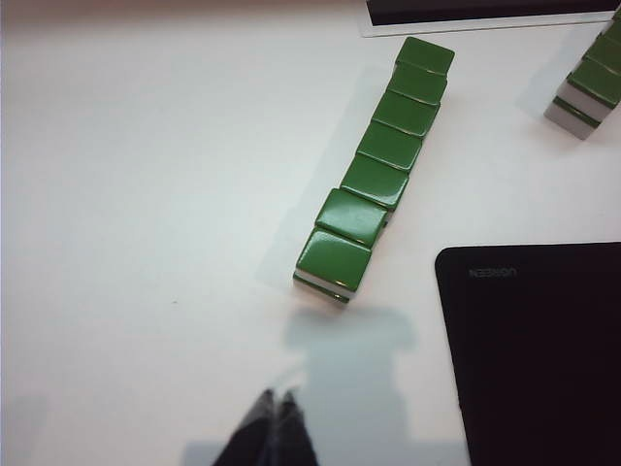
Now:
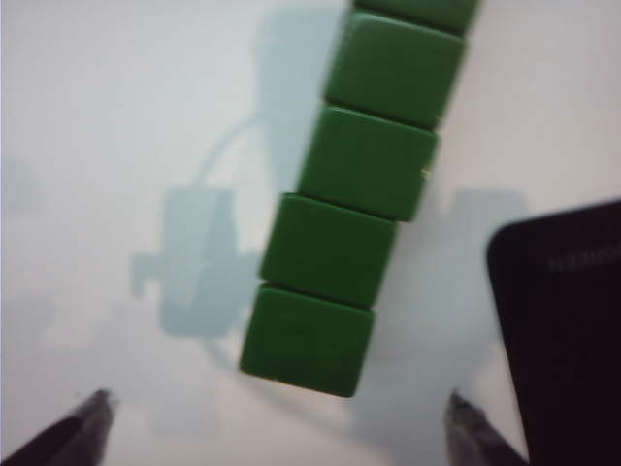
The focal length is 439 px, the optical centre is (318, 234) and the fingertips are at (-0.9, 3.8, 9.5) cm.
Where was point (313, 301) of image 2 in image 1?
[341, 239]
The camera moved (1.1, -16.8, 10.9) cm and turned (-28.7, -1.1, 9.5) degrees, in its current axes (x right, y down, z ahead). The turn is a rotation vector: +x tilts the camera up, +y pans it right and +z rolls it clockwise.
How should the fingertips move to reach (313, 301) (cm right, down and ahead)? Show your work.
In image 1: (341, 239)
Lens distortion: small
Corrected for the turn = (341, 239) rotated by (28.7, 1.1, -9.5) degrees = (334, -4)
Shift in y = -4 - 301 = -305 px
Pixels from centre = -4 - 234 = -238 px
Depth = (focal length * move down - pixels from centre * move ahead) / shift = (439 * (-16.8) - (-238) * 10.9) / (-305) = (-7375.2 - (-2594.2)) / (-305) = -4781 / (-305) = 15.7 cm
Right of the camera = (x - centre x) * depth / focal length = (313 - 318) * 15.7 / 439 = -0.2 cm
Down from the camera = (y - centre y) * depth / focal length = (301 - 234) * 15.7 / 439 = 2.4 cm
Offset = (right, down, depth) - fingertips = (-0.2, 2.4, 15.7) - (-0.9, 3.8, 9.5) = (0.7, -1.4, 6.2) cm
Between the fingers? no
